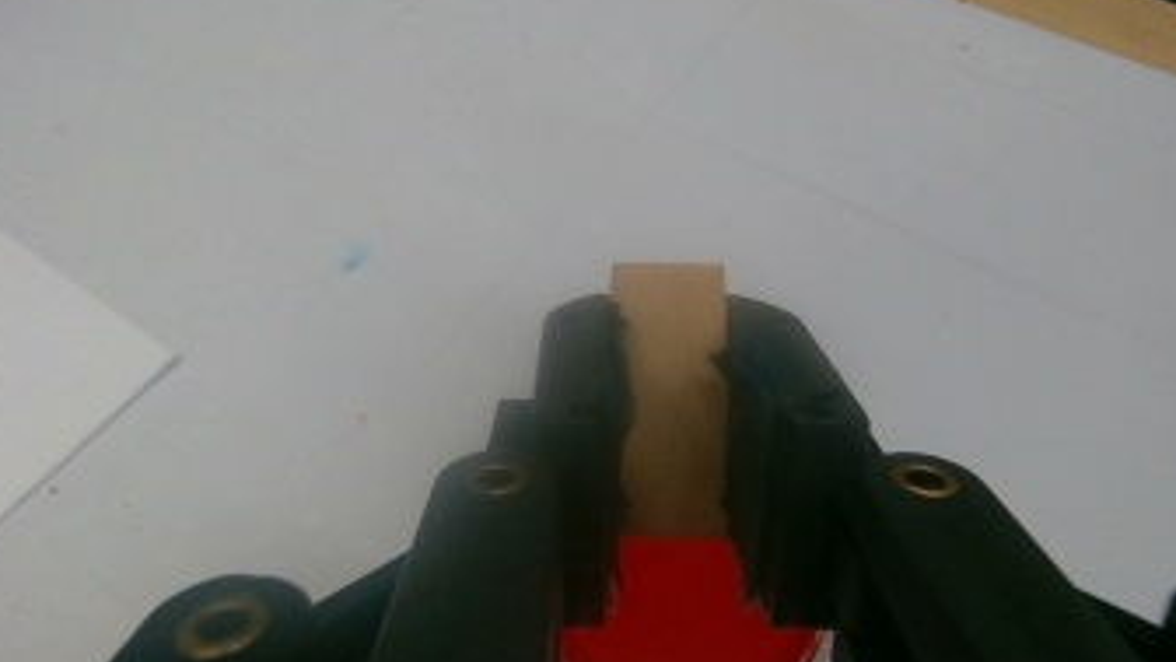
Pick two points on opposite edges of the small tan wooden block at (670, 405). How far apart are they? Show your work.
Physical size ≈ 3.5 cm
Opposite edges: (670, 264), (670, 534)
Apparent size = 534 - 264 = 270 px
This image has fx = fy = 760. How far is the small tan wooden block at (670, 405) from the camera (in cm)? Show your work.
Depth = focal length × physical size / apparent size = 760 × 3.5 / 270 = 9.9 cm
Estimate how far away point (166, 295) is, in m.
0.243
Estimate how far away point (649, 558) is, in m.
0.186
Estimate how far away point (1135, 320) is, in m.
0.257
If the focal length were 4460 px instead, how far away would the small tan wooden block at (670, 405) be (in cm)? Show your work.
Depth = focal length × physical size / apparent size = 4460 × 3.5 / 270 = 57.8 cm
